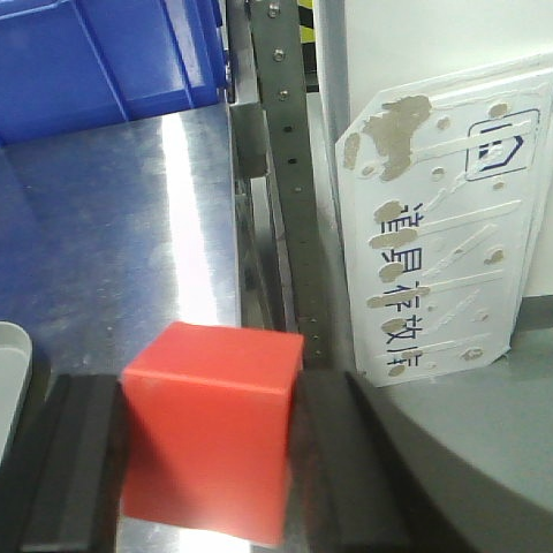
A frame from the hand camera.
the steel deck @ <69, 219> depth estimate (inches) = 18.1
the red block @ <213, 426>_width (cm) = 3.1
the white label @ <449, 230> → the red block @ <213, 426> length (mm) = 868
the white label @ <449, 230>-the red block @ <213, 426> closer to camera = red block
